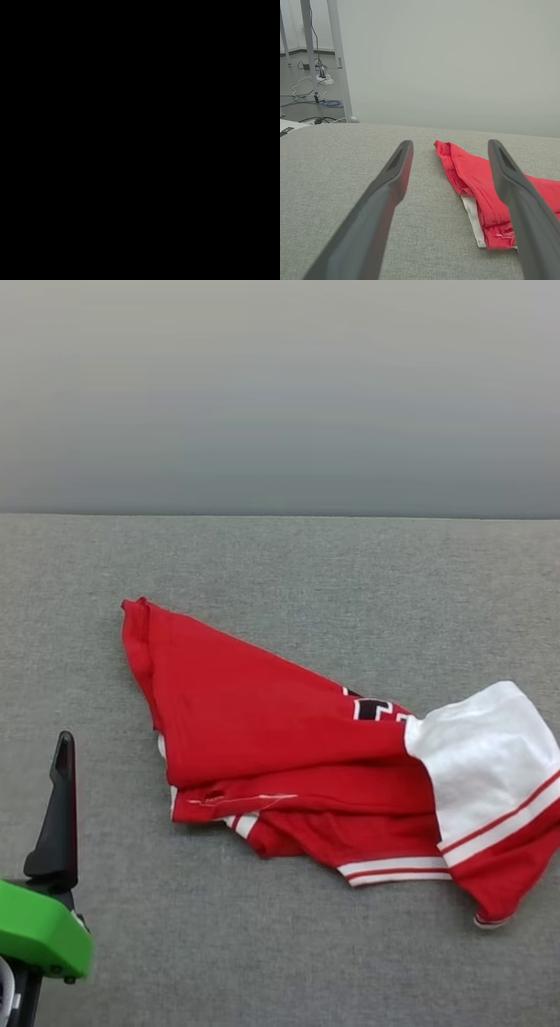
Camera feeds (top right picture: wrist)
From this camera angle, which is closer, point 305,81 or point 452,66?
point 452,66

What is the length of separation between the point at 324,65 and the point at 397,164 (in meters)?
2.61

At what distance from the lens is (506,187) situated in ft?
0.25

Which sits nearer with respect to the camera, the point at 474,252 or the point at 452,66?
the point at 474,252

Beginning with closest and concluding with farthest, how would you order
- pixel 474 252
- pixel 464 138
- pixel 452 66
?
pixel 474 252, pixel 464 138, pixel 452 66

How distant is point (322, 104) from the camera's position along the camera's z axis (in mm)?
1446

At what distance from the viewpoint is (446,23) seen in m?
0.54

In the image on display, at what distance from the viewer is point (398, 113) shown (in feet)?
2.39

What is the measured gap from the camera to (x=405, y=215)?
0.26m

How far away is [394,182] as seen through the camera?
0.08 meters

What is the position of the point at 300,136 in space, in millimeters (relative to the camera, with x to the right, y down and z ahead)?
(-258, -10, 441)

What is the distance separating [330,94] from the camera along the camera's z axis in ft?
5.33

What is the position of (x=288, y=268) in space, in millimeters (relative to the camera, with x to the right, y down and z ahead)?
(-136, 134, 209)

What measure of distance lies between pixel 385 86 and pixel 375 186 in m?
0.64

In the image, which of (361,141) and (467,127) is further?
(467,127)

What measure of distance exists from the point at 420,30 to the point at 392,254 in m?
0.57

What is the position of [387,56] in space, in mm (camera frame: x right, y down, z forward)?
(-104, -271, 619)

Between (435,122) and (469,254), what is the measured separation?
54.8 cm

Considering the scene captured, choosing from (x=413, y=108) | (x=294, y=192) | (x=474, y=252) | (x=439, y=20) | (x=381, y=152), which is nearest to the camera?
(x=474, y=252)

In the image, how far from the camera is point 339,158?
35.8cm

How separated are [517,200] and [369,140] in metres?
0.38

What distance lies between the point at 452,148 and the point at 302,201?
0.23 meters

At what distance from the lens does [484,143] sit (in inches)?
16.25
